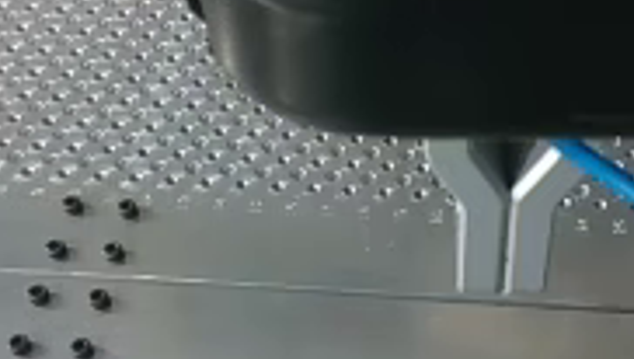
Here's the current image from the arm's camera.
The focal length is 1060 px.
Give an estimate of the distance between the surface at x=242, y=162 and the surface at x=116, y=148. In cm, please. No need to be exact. Straight line: 7 cm.
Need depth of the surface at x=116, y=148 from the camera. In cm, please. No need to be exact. 62 cm from the camera.
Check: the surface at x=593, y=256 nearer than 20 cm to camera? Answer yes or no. no
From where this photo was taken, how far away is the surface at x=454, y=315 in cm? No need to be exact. Depth: 53 cm.
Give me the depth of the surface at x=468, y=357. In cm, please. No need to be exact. The depth is 51 cm.
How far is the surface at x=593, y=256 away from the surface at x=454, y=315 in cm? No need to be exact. About 8 cm.
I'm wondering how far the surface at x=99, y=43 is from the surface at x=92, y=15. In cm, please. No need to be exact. Roughly 3 cm in a straight line.
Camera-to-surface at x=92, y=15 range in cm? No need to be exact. 70 cm, roughly.
